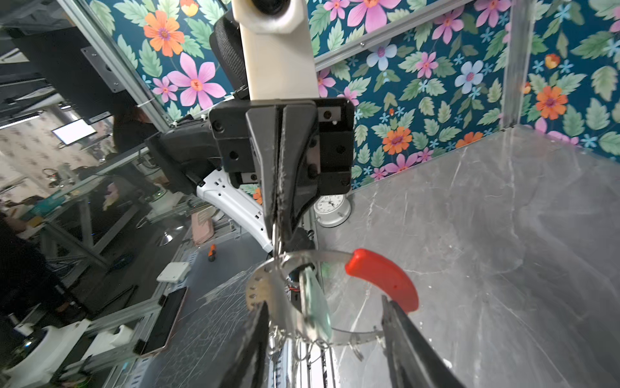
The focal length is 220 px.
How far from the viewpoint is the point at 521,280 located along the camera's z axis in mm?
390

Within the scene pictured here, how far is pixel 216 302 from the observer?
59.3 cm

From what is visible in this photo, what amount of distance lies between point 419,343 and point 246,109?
145mm

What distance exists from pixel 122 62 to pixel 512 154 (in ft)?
3.477

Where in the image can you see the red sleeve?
[382,279]

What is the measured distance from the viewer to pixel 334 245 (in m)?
0.606

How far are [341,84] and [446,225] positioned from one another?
46.2 cm

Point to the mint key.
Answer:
(315, 309)

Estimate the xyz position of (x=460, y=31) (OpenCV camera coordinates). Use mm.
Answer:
(382, -411, 614)

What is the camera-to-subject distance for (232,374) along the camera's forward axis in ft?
0.186

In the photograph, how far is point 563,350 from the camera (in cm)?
30.9

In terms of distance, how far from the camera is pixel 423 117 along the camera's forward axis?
2.407 ft

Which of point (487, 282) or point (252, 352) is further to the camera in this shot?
point (487, 282)

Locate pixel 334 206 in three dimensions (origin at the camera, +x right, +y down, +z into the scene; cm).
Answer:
(2.9, 5.3, 65.5)

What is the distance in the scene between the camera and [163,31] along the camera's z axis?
53.3cm

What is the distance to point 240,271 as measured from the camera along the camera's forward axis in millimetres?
650

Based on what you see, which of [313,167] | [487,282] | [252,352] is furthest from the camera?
[487,282]

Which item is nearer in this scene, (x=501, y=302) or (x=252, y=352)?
(x=252, y=352)

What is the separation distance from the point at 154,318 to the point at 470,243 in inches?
33.65
